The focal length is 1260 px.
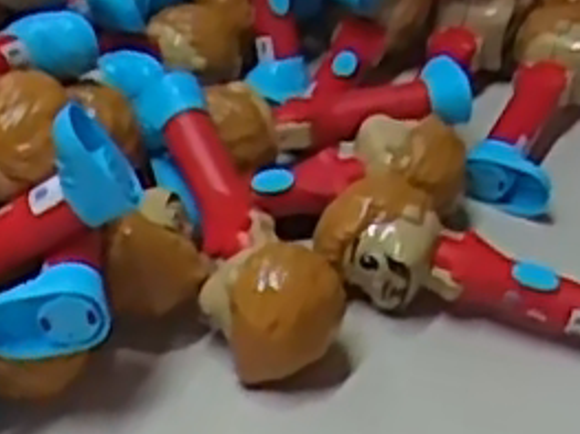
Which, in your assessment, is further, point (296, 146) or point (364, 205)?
point (296, 146)

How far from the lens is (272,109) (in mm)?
514

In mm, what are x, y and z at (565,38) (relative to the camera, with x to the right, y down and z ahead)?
(126, -82, 587)

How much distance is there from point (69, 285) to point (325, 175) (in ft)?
0.484

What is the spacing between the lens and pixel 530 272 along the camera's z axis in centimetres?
46.4

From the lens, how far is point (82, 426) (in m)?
0.416

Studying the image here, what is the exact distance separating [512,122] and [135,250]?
0.218 meters

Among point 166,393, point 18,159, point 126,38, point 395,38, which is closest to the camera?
point 18,159

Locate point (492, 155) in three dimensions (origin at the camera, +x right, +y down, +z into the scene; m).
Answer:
(0.084, -0.026, 0.533)

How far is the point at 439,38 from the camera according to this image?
593mm

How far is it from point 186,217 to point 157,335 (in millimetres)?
44

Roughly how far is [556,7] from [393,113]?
0.417 ft

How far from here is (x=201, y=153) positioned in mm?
467

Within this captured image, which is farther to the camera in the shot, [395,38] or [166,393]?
[395,38]

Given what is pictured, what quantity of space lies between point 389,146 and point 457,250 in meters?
0.056

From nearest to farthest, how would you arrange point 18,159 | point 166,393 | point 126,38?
point 18,159 → point 166,393 → point 126,38

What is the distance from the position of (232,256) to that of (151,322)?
3.7 centimetres

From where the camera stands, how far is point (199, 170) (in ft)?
1.527

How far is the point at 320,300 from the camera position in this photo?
430mm

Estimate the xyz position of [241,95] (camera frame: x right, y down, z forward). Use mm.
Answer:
(-19, -48, 503)

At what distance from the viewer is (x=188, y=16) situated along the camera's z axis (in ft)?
1.767

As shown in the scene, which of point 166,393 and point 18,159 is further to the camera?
point 166,393

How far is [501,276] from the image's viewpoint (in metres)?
0.465
